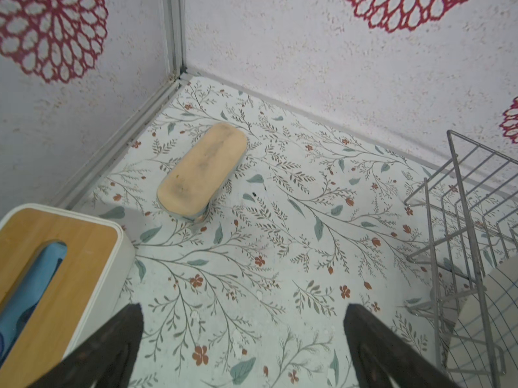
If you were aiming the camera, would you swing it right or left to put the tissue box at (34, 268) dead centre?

Left

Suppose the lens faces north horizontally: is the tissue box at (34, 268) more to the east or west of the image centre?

West

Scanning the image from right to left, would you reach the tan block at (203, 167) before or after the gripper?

After

